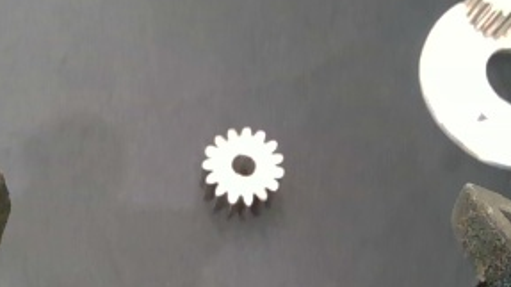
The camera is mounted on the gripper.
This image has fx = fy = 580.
### Could a parallel gripper set to 2 centimetres close around the smaller gear at (244, 159)?
1: No
2: Yes
1

